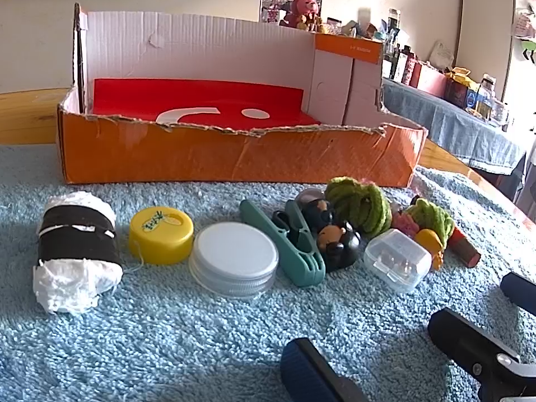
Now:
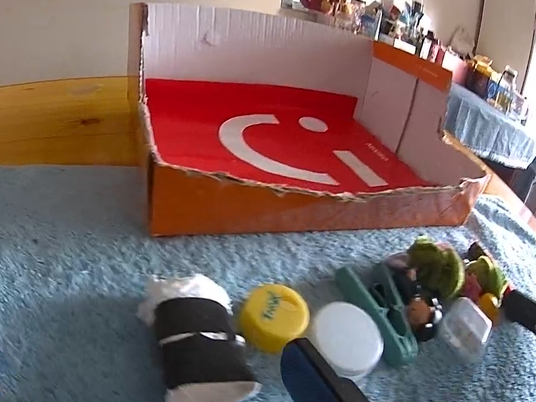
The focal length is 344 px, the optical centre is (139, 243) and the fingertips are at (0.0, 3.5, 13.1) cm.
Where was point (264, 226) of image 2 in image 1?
[172, 175]
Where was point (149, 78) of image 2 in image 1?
[96, 77]
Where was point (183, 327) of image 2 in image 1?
[57, 222]
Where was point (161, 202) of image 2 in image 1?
[70, 148]
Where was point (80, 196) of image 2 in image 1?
[20, 163]
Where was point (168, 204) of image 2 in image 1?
[76, 150]
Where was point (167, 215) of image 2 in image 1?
[77, 161]
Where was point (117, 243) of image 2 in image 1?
[37, 190]
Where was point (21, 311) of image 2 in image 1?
out of view
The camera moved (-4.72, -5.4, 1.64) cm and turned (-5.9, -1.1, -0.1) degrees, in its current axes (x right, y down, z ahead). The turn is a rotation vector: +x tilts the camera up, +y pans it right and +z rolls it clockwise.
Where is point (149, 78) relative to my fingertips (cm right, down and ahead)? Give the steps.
In image 1: (96, 77)
Lens distortion: too large to triangulate
Depth by eye ≈ 31.3 cm
Right of the camera ≈ 0.9 cm
Down from the camera ≈ -16.3 cm
From the fingertips = (right, down, depth) - fingertips = (0.9, -16.3, 31.3) - (0.0, 3.5, 13.1) = (0.9, -19.8, 18.2) cm
Would closing now pinch that exact spot? no
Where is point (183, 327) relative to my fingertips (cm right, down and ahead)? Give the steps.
In image 1: (57, 222)
Lens distortion: small
Corrected for the turn = (57, 222) rotated by (5.9, 1.1, 0.1) degrees = (63, 186)
Disparity in y = 186 - 327 = -141 px
Pixels from centre = 186 - 243 = -57 px
Depth = (focal length × move down - pixels from centre × move ahead) / disparity = (344 × (-5.4) - (-57) × 1.64) / (-141) = (-1857.6 - (-93.48)) / (-141) = -1764.12 / (-141) = 12.5 cm
Right of the camera = (x - centre x) × depth / focal length = (183 - 139) × 12.5 / 344 = 1.6 cm
Down from the camera = (y - centre y) × depth / focal length = (327 - 243) × 12.5 / 344 = 3.1 cm
From the fingertips = (right, down, depth) - fingertips = (1.6, 3.1, 12.5) - (0.0, 3.5, 13.1) = (1.6, -0.4, -0.6) cm
Would closing now pinch that exact spot? yes
